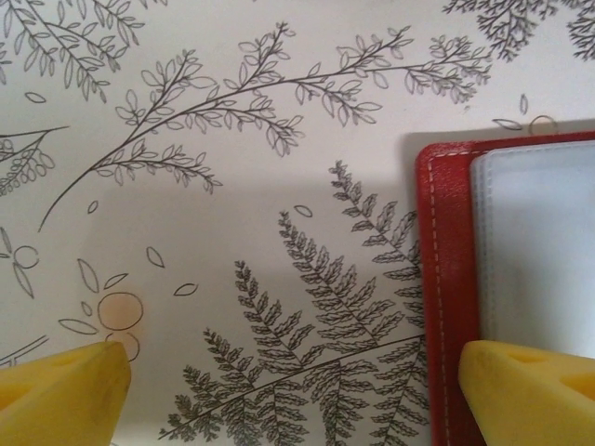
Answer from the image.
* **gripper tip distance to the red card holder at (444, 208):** 5.2cm.
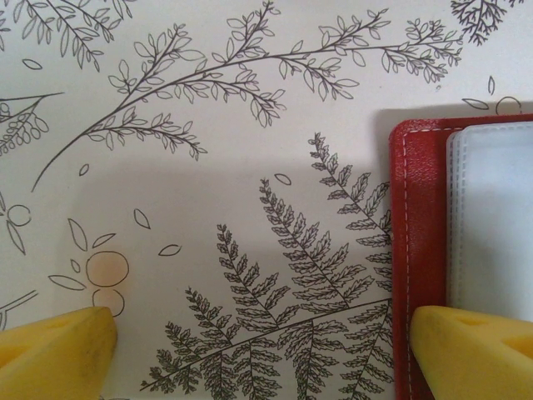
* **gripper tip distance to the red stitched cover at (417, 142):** 6.4cm.
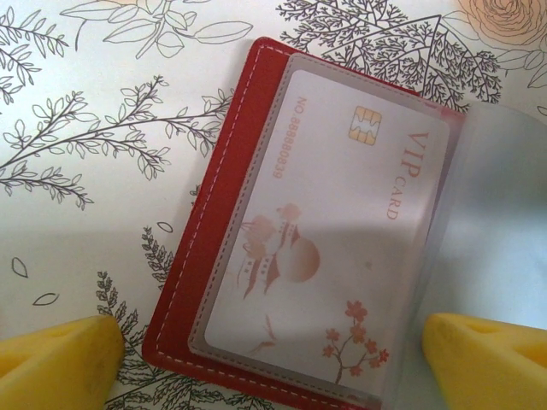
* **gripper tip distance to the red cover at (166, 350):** 3.3cm.
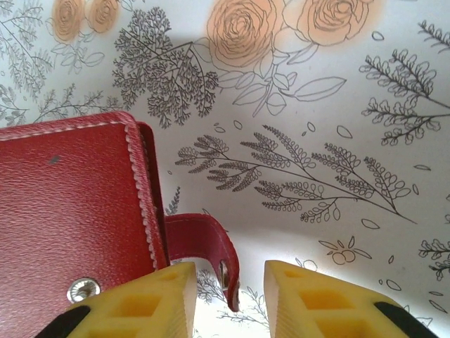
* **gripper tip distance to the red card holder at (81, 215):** 5.1cm.
